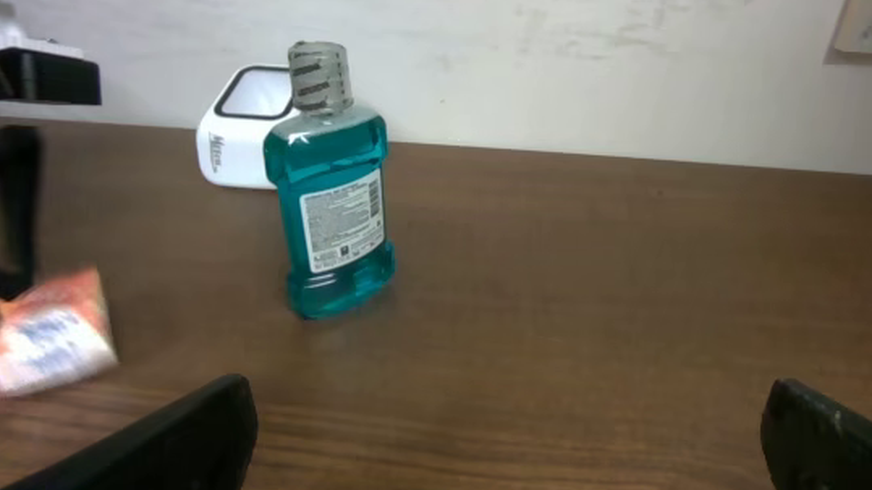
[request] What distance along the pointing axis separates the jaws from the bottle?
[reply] around 22.0 centimetres
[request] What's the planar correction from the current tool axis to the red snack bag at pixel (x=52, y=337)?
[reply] left by 25.3 centimetres and down by 11.2 centimetres
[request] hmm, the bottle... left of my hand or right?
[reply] left
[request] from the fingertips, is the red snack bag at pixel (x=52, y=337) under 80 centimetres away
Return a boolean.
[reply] true
